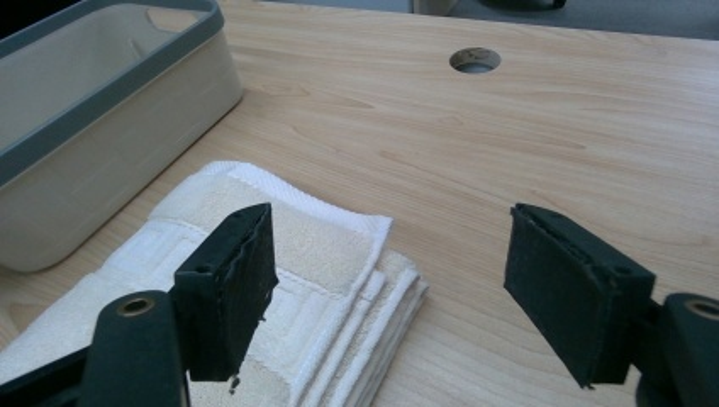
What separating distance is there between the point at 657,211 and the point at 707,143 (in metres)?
0.081

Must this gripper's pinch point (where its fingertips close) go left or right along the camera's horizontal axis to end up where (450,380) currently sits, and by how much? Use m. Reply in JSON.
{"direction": "right", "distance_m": 0.037}

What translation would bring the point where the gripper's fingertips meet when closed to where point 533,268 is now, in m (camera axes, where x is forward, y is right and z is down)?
(-0.028, 0.031, 0.009)

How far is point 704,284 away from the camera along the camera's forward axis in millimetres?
196

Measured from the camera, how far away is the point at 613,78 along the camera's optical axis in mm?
318

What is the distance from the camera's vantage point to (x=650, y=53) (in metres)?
0.333

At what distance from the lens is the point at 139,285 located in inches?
7.44

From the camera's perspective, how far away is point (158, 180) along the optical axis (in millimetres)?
316

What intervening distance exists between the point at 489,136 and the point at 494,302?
0.465 feet

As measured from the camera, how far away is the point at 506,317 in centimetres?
19.9

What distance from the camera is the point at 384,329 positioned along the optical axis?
0.176 metres

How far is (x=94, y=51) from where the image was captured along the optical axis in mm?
401

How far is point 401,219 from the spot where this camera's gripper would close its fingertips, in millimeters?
141

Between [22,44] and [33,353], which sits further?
[22,44]

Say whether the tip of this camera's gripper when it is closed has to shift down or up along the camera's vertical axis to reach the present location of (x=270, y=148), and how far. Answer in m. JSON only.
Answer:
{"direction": "up", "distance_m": 0.054}

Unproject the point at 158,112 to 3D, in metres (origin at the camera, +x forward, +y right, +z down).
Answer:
(0.294, -0.161, -0.072)

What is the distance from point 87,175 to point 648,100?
1.417ft

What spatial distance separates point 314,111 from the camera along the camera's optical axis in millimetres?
349

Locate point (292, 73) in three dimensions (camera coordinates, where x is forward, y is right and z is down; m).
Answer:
(0.400, -0.072, -0.141)

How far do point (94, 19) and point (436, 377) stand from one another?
47.4cm

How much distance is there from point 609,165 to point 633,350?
235 millimetres

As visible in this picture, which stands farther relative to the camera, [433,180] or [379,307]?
[433,180]

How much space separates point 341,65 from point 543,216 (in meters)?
0.351

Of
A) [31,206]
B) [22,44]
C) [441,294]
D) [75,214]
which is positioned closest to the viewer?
[441,294]

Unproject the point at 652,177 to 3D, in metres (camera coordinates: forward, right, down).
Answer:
(0.245, 0.197, -0.017)

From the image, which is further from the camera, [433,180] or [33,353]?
[433,180]

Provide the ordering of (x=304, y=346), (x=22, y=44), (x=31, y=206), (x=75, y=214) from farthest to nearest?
1. (x=22, y=44)
2. (x=75, y=214)
3. (x=31, y=206)
4. (x=304, y=346)
